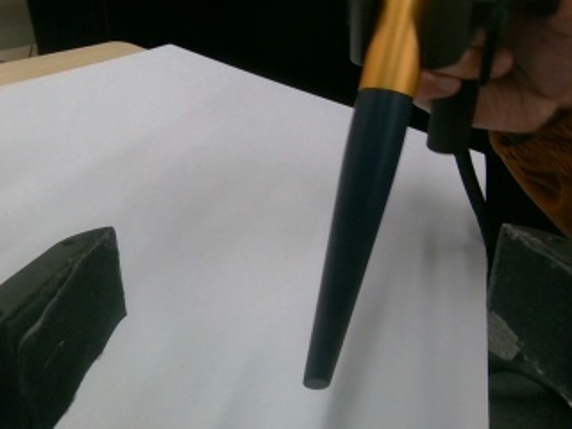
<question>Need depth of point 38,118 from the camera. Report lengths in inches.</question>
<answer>13.9 in</answer>
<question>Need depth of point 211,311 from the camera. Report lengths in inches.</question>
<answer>9.1 in</answer>
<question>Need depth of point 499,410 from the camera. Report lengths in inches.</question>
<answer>10.9 in</answer>
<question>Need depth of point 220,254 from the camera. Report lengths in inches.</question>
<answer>10.7 in</answer>
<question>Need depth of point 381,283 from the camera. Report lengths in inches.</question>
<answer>11.3 in</answer>
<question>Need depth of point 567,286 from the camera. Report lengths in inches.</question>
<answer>2.8 in</answer>
